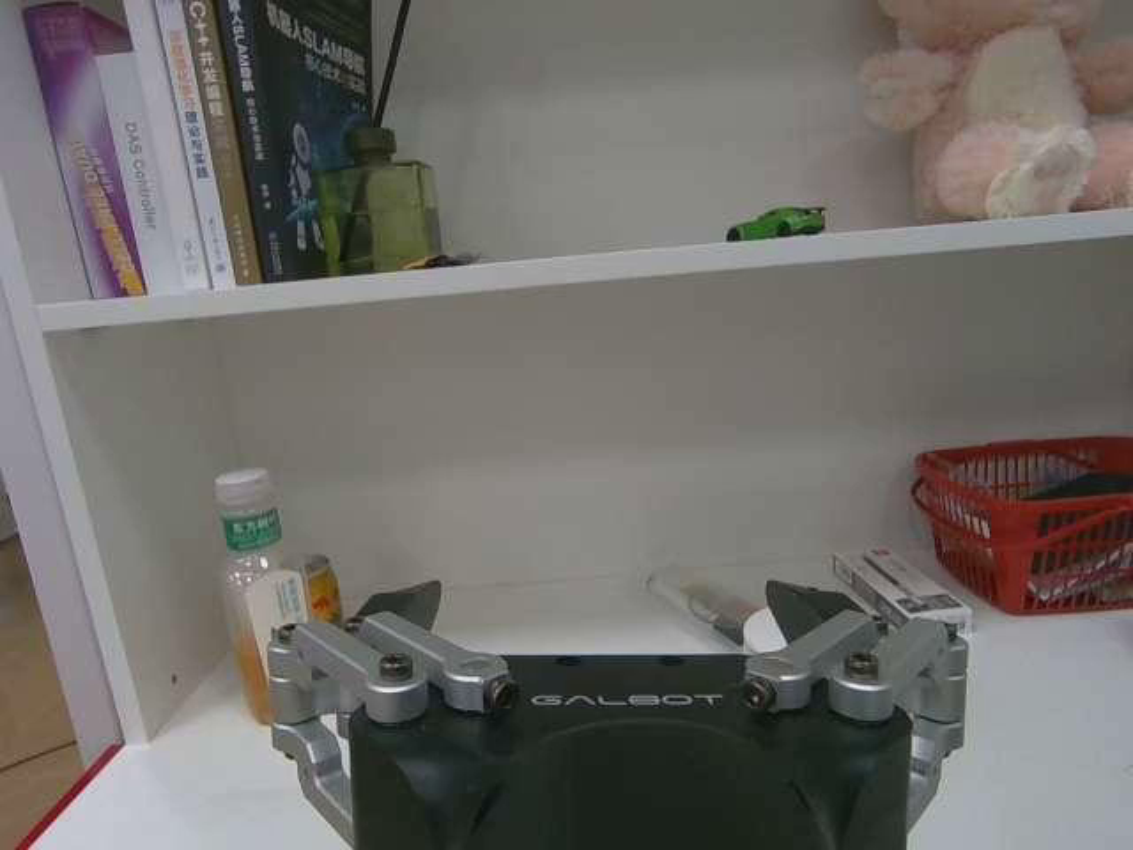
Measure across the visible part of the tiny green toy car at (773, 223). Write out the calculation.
Actual span ≈ 7.2 cm
Edge pixels: (734, 227), (824, 218)
Span in the image = √((824 - 734)² + (227 - 218)²) = 90 px
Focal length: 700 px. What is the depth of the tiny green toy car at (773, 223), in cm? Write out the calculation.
Depth = focal length × actual span / span in the image = 700 × 7.2 / 90 = 56.0 cm
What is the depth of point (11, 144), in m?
0.47
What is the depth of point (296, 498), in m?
0.76
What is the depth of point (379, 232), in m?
0.57
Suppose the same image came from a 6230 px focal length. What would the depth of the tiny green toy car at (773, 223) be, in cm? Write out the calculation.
Depth = focal length × actual span / span in the image = 6230 × 7.2 / 90 = 498.4 cm
